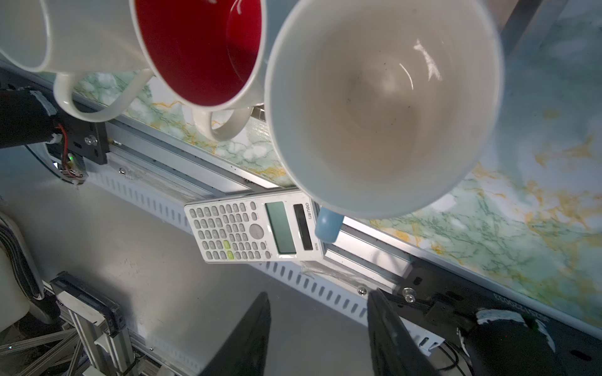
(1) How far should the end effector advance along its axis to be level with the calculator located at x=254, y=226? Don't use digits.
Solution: five inches
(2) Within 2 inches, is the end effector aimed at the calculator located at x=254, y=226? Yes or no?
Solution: no
